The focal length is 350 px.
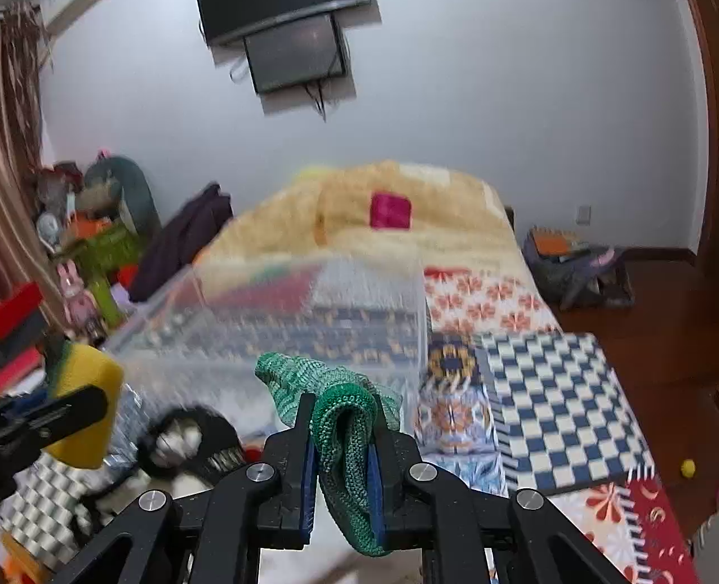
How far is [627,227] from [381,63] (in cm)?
141.8

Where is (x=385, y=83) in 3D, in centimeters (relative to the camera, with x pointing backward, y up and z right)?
(-125.6, 86.8, 12.1)

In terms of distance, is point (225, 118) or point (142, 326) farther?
point (225, 118)

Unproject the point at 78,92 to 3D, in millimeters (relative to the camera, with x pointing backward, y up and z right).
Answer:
(-1274, 1230, -1585)

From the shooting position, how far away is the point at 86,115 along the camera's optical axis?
53.22 inches

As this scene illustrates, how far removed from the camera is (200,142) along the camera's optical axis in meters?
1.447

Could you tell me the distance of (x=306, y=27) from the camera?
1088 millimetres

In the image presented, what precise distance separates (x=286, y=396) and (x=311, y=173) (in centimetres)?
148.0

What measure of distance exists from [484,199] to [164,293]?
0.659 m

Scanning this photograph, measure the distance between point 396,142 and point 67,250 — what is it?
1.607m

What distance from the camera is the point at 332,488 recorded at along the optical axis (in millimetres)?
95

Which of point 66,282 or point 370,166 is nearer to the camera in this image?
point 370,166

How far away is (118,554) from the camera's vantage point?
4.4cm

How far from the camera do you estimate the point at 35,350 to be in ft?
2.269

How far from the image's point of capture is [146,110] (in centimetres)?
135.4

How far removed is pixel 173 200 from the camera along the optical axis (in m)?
1.607

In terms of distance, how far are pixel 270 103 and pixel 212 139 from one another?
1.103ft

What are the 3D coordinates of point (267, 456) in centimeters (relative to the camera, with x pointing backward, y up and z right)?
(-8.3, -4.3, -2.4)

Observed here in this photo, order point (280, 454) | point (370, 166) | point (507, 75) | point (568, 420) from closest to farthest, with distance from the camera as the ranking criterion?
point (280, 454) < point (568, 420) < point (370, 166) < point (507, 75)

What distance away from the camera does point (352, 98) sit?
4.277 ft

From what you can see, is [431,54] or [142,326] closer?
[142,326]

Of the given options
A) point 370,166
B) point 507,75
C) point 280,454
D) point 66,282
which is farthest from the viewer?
point 507,75

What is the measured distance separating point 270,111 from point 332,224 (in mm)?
990
